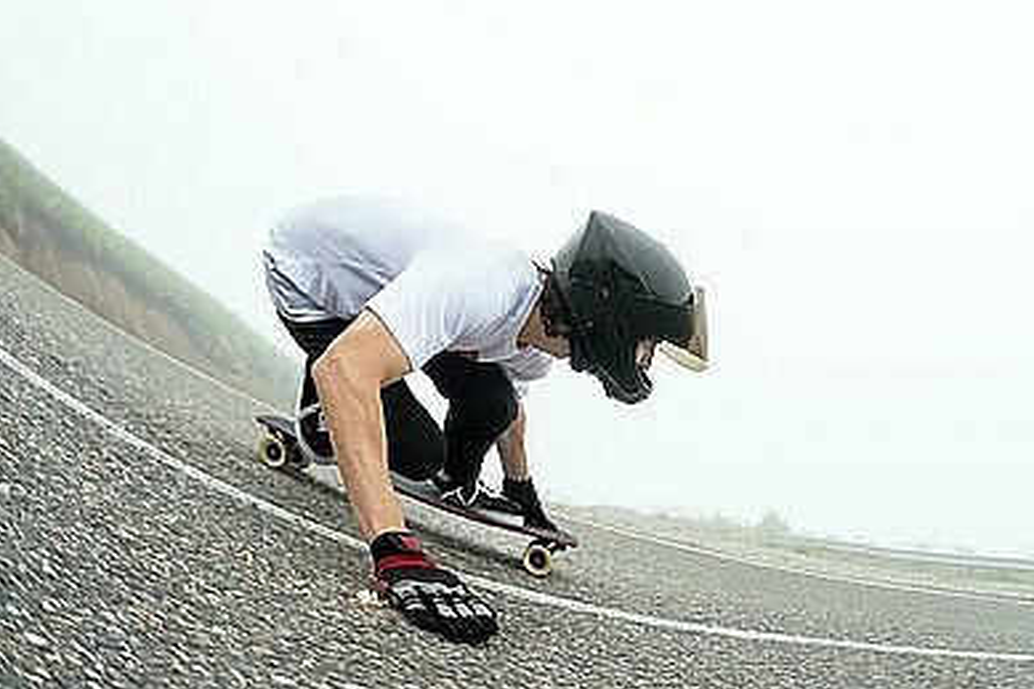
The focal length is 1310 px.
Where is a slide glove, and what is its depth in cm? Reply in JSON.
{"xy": [429, 591], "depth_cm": 174.9}
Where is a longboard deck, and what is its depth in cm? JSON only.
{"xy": [431, 493], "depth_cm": 266.0}
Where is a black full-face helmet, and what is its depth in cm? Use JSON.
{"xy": [625, 307], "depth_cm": 214.6}
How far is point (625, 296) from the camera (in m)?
2.147
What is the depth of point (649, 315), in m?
2.139
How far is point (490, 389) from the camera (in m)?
2.744
